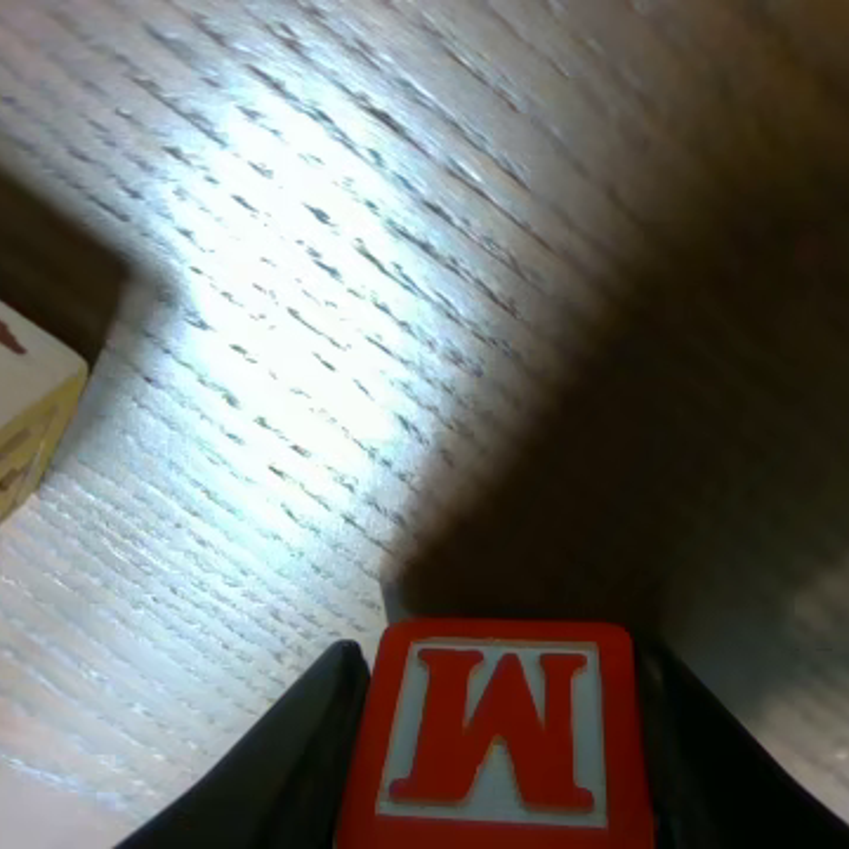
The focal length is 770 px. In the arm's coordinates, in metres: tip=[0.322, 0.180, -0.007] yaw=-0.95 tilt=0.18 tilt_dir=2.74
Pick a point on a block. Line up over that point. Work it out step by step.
Block: pixel (501, 746)
Where the gripper would land: (493, 656)
Offset right in the image ≈ 0.004 m
Offset up in the image ≈ 0.012 m (as if seen from straight overhead; perspective puts the point's pixel below the landing spot)
Image right, in the arm's axes = (cos(yaw), sin(yaw)) = (cos(-0.95), sin(-0.95)) = (0.582, -0.813)
Image up, in the arm's axes = (-sin(yaw), cos(yaw)) = (0.813, 0.582)
Move = offset right × image right + offset up × image up = 0.004 × (0.582, -0.813) + 0.012 × (0.813, 0.582) = (0.012, 0.004) m
Goal = tip + move = (0.322, 0.180) + (0.012, 0.004) = (0.334, 0.184) m
Length of the move = √(0.012² + 0.004²) = 0.013 m
Lined up before moving (within 0.02 m)? 0.013 < 0.02, so yes
